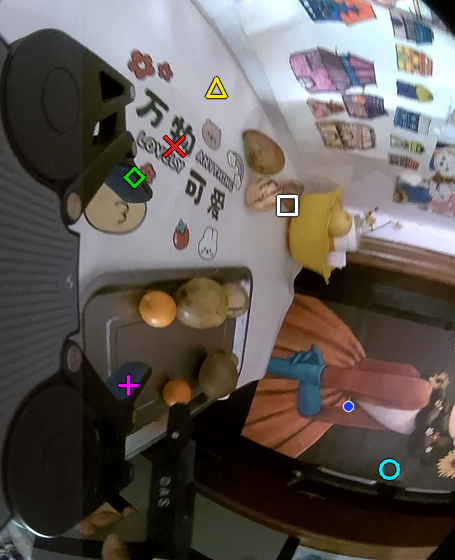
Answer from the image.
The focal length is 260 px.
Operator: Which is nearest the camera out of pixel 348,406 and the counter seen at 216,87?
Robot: the counter seen at 216,87
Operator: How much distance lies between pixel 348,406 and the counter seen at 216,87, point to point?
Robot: ~92.8 cm
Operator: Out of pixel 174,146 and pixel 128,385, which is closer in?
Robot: pixel 128,385
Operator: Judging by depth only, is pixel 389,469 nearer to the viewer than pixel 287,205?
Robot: no
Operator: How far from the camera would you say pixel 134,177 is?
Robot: ~10.5 cm
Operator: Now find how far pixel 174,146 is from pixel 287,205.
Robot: ~31.0 cm
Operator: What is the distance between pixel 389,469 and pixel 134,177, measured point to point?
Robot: ~109.1 cm
